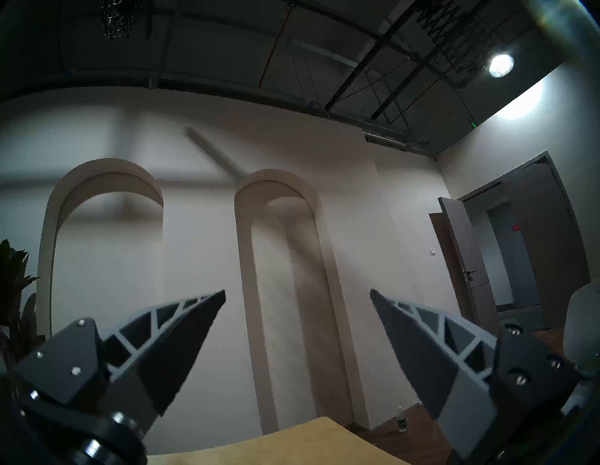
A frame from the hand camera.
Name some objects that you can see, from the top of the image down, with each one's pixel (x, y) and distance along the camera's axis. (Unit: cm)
1. grey door: [466, 244], 292.3 cm
2. grey door: [512, 247], 403.8 cm
3. clear plastic bottle: [401, 421], 139.5 cm

